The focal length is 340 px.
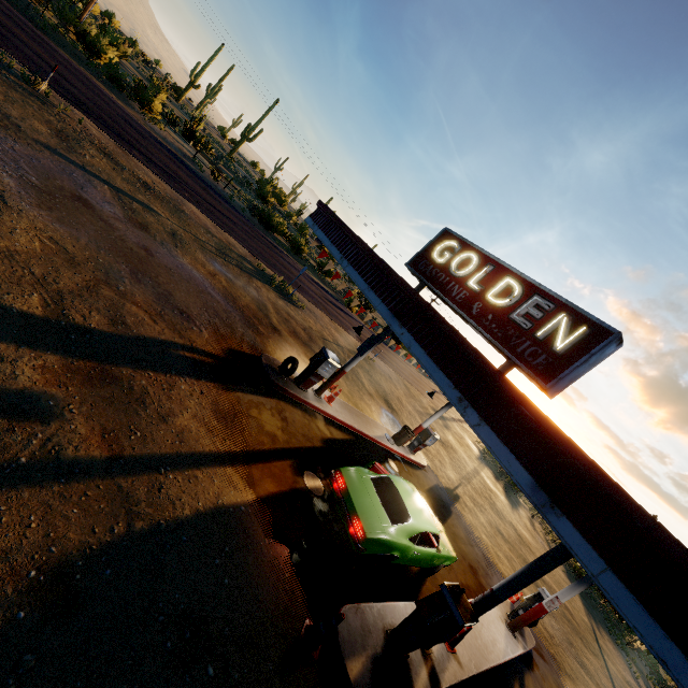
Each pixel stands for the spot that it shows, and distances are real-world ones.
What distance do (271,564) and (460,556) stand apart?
999 centimetres

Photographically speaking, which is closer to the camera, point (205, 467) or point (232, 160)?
point (205, 467)

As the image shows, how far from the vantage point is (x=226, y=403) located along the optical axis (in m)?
7.97

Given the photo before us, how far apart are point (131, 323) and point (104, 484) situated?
382 cm

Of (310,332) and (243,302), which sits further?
(310,332)

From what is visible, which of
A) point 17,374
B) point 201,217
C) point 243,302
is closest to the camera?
point 17,374

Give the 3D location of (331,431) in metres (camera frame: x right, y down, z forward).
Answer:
(-0.42, 2.94, 11.56)

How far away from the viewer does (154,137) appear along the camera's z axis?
69.7 ft

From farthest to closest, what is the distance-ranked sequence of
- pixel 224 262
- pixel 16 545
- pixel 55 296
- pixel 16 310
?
1. pixel 224 262
2. pixel 55 296
3. pixel 16 310
4. pixel 16 545

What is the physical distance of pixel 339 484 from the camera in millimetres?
7938

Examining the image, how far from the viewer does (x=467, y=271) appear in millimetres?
8625

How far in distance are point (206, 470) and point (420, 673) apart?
5.49m

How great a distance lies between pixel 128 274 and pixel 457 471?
21.7 m

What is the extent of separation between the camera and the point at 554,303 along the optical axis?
6891 mm

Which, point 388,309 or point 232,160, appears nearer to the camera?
point 388,309

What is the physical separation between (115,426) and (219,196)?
22.9 meters

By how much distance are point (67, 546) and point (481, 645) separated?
32.9ft

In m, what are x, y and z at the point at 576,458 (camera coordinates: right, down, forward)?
(2.51, 1.23, 3.71)

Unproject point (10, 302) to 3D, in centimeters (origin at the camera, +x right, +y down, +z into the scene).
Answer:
(-517, -64, 532)

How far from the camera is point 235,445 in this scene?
23.8 feet

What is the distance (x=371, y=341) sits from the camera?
11.7m

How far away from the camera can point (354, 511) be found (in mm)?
7367

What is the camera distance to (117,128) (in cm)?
1609
